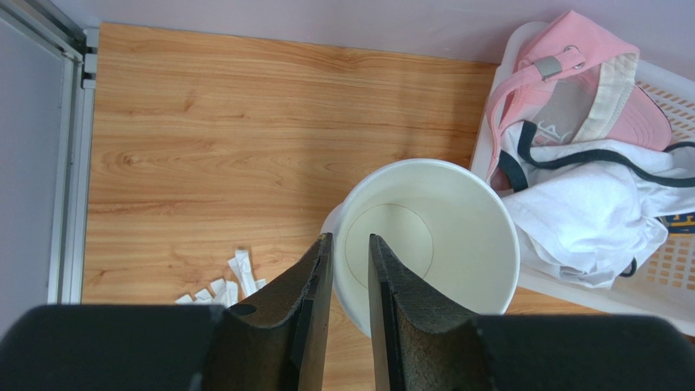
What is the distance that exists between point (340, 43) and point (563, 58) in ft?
0.782

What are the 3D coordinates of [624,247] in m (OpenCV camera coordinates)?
(0.304, 0.054, 0.391)

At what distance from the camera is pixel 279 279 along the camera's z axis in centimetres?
9.4

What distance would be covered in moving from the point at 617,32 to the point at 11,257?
66.3 cm

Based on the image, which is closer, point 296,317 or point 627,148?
point 296,317

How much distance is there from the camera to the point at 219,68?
0.403 m

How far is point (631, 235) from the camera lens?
385 millimetres

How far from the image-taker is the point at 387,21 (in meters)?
0.373

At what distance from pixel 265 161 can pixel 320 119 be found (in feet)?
0.269

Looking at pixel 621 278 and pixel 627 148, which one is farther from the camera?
pixel 621 278

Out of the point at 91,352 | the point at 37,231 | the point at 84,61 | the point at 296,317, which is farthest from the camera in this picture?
the point at 84,61

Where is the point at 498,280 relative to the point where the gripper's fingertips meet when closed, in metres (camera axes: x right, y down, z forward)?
(0.072, 0.021, 0.023)

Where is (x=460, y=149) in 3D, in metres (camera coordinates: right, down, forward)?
(0.138, -0.063, 0.449)

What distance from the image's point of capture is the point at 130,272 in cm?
37.7

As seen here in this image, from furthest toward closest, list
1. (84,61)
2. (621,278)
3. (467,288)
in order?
(621,278) → (84,61) → (467,288)

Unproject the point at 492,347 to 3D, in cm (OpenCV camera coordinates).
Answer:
(1.2, 1.3, 3.1)

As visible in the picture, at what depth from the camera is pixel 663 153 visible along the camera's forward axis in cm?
40.8

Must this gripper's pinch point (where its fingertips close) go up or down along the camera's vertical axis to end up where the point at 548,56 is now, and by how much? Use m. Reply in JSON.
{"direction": "up", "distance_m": 0.147}

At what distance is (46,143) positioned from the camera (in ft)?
1.246

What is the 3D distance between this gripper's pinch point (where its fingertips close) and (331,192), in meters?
0.271

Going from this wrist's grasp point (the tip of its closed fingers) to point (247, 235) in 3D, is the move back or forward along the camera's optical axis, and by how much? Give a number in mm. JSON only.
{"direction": "forward", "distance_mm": 250}

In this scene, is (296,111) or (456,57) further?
(456,57)

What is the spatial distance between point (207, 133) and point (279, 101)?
0.295ft

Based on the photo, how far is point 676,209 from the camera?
40.9 cm

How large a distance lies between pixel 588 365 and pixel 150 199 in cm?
42.9

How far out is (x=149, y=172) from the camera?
38.5cm

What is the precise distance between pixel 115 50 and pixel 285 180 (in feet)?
0.769
